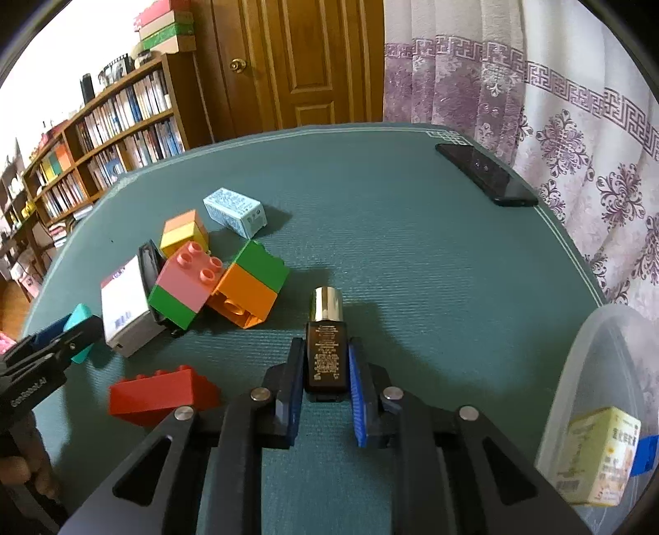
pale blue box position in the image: column 235, row 212
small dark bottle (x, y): column 326, row 358
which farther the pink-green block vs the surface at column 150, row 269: the surface at column 150, row 269
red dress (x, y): red dress not found
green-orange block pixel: column 251, row 280
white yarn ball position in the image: white yarn ball not found
